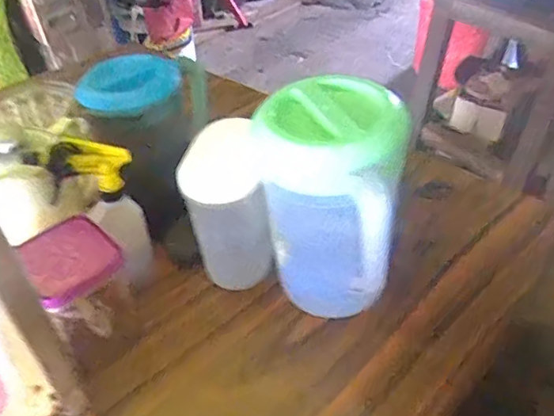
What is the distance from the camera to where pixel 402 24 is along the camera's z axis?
2.578 meters

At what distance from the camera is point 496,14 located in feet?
4.642

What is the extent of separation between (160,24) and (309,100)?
154.1cm

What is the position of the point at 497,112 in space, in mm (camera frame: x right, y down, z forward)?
(721, -315, 1706)

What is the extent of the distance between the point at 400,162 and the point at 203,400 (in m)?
0.328

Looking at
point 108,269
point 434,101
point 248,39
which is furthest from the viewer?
point 248,39

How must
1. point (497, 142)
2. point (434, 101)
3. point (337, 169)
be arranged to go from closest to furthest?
point (337, 169) → point (497, 142) → point (434, 101)

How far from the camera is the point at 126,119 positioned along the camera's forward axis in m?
0.599

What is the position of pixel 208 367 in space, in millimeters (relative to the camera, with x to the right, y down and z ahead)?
(-77, 177, 577)

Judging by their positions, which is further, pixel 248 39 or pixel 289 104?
pixel 248 39

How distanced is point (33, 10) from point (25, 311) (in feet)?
4.841

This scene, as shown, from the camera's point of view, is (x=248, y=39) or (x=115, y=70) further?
(x=248, y=39)

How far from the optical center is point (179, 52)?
2033 mm

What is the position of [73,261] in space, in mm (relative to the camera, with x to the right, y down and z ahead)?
(-209, 54, 520)

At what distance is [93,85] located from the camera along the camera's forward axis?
0.609m

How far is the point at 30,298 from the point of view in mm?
399

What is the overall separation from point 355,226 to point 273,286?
22.1cm

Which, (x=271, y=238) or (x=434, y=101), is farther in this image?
(x=434, y=101)

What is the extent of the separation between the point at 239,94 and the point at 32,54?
1.020 meters

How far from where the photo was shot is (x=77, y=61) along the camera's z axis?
1.691m

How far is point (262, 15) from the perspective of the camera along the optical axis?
260.1cm

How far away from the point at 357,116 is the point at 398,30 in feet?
7.272

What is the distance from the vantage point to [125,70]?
62.3 cm
